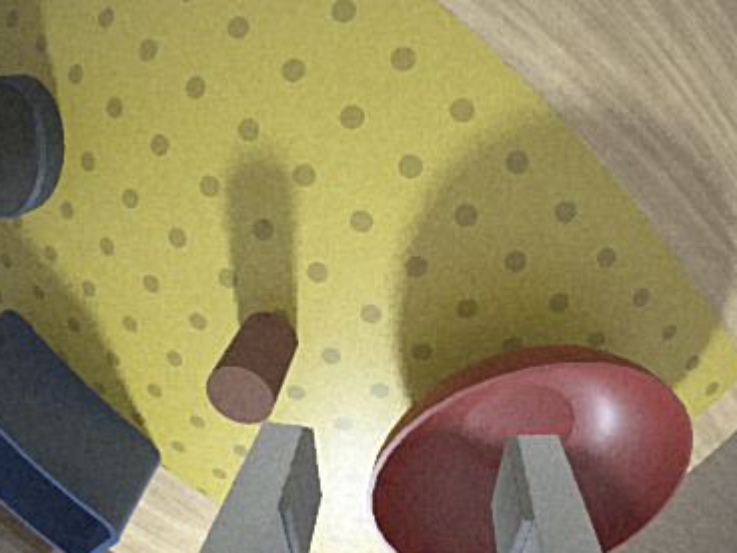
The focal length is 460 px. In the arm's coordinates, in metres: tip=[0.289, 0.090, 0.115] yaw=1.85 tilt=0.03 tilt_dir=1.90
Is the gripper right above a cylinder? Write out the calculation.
Cylinder: at (253, 369)
Going straight down, the gripper lands at: (409, 251)
Error right in the image ≈ -0.071 m
Error up in the image ≈ -0.040 m
Image right, in the arm's axes = (cos(yaw), sin(yaw)) = (cos(1.85), sin(1.85)) = (-0.276, 0.961)
Image up, in the arm's axes = (-sin(yaw), cos(yaw)) = (-0.961, -0.276)
Move = error right × image right + error up × image up = -0.071 × (-0.276, 0.961) + (-0.040) × (-0.961, -0.276) = (0.058, -0.057) m
Goal = tip + move = (0.289, 0.090) + (0.058, -0.057) = (0.347, 0.033) m
Length of the move = √(0.058² + (-0.057)²) = 0.081 m
Lined up (within 0.02 m)? 0.081 ≥ 0.02, so no
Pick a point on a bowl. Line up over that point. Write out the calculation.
Bowl: at (467, 437)
Going straight down, the gripper lands at: (409, 251)
Error right in the image ≈ 0.042 m
Error up in the image ≈ -0.123 m
Image right, in the arm's axes = (cos(yaw), sin(yaw)) = (cos(1.85), sin(1.85)) = (-0.276, 0.961)
Image up, in the arm's axes = (-sin(yaw), cos(yaw)) = (-0.961, -0.276)
Move = error right × image right + error up × image up = 0.042 × (-0.276, 0.961) + (-0.123) × (-0.961, -0.276) = (0.107, 0.074) m
Goal = tip + move = (0.289, 0.090) + (0.107, 0.074) = (0.396, 0.164) m
Length of the move = √(0.107² + 0.074²) = 0.130 m
Already lined up (within 0.02 m)? 0.130 ≥ 0.02, so no
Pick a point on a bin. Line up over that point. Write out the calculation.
Bin: at (45, 433)
Going straight down, the gripper lands at: (409, 251)
Error right in the image ≈ -0.236 m
Error up in the image ≈ -0.106 m
Image right, in the arm's axes = (cos(yaw), sin(yaw)) = (cos(1.85), sin(1.85)) = (-0.276, 0.961)
Image up, in the arm's axes = (-sin(yaw), cos(yaw)) = (-0.961, -0.276)
Move = error right × image right + error up × image up = -0.236 × (-0.276, 0.961) + (-0.106) × (-0.961, -0.276) = (0.167, -0.198) m
Goal = tip + move = (0.289, 0.090) + (0.167, -0.198) = (0.456, -0.108) m
Length of the move = √(0.167² + (-0.198)²) = 0.259 m
Already lined up (within 0.02 m)? 0.259 ≥ 0.02, so no
